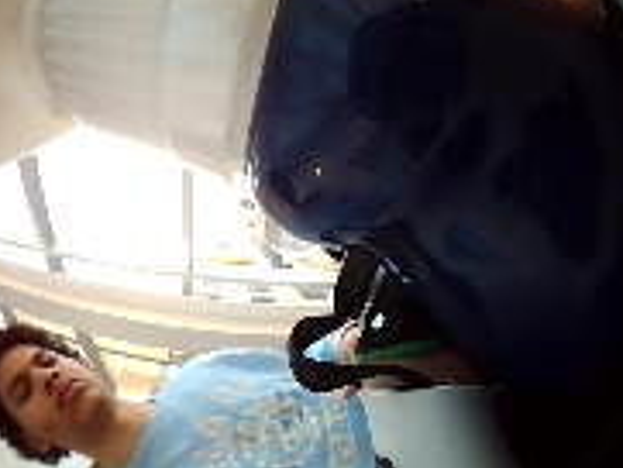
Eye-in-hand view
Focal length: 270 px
As for the surface at (x=153, y=307) and the surface at (x=249, y=421), the farther away is the surface at (x=153, y=307).
As for the surface at (x=249, y=311) and the surface at (x=173, y=321), the farther away is the surface at (x=249, y=311).
Seen from the camera, the surface at (x=67, y=287) lies at a depth of 4 feet.
The surface at (x=8, y=287) is at a depth of 3 feet.
The surface at (x=108, y=325) appears at a camera distance of 4 feet.
